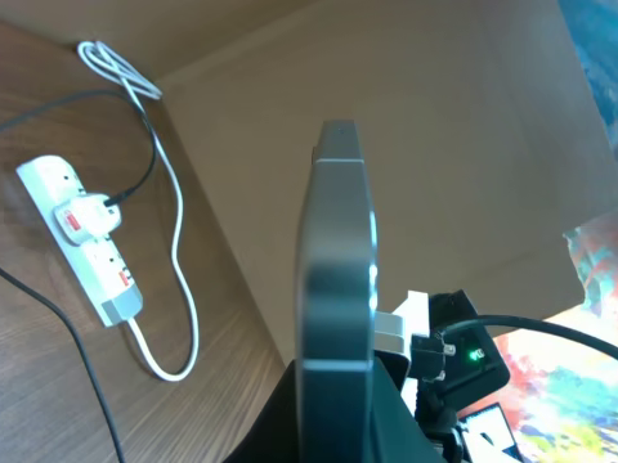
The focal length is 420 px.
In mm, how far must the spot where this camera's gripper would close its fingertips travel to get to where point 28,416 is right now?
391

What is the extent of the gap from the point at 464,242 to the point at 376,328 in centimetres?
68.4

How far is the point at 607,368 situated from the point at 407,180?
2140 millimetres

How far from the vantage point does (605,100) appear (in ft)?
6.401

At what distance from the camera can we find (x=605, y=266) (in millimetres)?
2015

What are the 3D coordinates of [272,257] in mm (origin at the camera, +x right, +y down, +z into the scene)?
(-78, 57, 908)

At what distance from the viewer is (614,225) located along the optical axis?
1.979 metres

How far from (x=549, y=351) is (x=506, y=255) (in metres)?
1.799

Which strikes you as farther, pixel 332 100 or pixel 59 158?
pixel 332 100

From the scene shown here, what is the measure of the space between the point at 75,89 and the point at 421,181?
1.971 ft

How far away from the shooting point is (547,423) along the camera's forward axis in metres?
2.279

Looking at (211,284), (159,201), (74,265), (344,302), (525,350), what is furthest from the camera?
(525,350)

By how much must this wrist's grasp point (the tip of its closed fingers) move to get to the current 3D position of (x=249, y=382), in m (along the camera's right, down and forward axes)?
(-0.111, 0.238, 0.660)

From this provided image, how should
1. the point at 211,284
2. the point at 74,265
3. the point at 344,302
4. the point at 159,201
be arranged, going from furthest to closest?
the point at 211,284
the point at 159,201
the point at 74,265
the point at 344,302

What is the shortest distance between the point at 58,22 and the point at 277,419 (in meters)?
0.707

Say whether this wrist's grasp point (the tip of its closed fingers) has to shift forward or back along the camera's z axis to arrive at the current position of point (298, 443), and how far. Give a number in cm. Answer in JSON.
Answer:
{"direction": "back", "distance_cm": 2.9}

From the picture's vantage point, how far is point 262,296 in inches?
36.67

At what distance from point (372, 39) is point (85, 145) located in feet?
1.738

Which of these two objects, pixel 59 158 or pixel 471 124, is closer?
pixel 59 158

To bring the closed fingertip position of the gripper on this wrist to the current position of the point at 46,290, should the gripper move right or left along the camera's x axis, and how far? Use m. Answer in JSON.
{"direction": "left", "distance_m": 0.272}

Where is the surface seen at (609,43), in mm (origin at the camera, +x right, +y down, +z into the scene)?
(1460, -917, 1920)

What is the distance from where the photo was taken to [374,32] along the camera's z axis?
780 mm

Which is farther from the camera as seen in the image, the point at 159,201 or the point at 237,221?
the point at 237,221

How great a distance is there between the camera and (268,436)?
0.060m

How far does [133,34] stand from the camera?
69.3cm

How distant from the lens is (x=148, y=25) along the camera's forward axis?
687 millimetres

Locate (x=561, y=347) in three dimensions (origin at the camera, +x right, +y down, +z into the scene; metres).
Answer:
(1.389, 0.640, 2.191)
